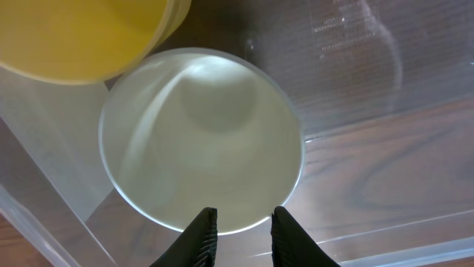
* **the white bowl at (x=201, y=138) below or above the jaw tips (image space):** above
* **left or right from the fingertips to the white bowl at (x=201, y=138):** left
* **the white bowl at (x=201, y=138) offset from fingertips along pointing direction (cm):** 8.0
